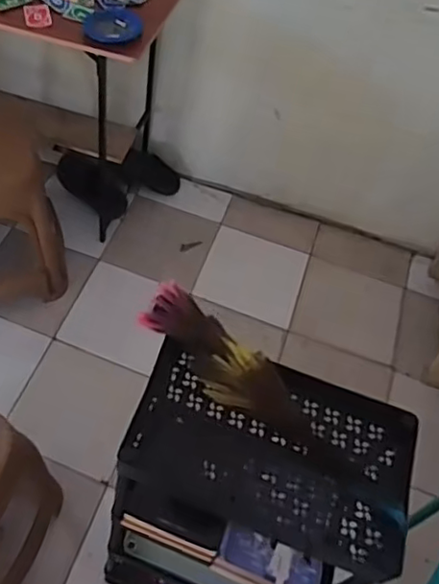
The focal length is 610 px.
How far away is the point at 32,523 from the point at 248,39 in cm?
128.6

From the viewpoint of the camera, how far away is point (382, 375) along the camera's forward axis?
5.734 feet

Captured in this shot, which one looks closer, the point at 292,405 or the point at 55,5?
the point at 292,405

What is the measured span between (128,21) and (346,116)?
0.732m

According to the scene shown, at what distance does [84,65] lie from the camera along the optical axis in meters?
1.836

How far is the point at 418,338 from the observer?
1827 millimetres

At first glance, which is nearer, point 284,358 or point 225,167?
point 284,358

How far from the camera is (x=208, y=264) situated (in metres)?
1.876

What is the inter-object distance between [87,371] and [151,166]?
73.1 centimetres

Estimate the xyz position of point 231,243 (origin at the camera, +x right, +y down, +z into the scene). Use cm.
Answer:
(3.5, -15.7, 192.4)

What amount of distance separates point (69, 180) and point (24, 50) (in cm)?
43.3

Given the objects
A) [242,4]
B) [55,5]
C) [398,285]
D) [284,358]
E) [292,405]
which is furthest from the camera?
[398,285]

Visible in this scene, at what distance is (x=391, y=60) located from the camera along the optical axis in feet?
5.201

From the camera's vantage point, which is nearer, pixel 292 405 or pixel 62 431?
pixel 292 405

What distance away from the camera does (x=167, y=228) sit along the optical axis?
1.925 m

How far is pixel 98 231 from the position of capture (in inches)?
72.78

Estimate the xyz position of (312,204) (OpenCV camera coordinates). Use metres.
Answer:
(0.292, -0.284, 1.987)

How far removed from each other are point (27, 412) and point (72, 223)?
0.607m

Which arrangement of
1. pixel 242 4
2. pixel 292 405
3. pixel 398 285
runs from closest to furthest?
pixel 292 405 < pixel 242 4 < pixel 398 285

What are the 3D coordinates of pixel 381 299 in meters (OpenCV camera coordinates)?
(0.469, 0.015, 1.889)

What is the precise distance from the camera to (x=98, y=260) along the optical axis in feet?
5.953

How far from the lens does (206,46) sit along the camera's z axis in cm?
165.0

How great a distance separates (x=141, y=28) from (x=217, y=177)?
2.486 ft
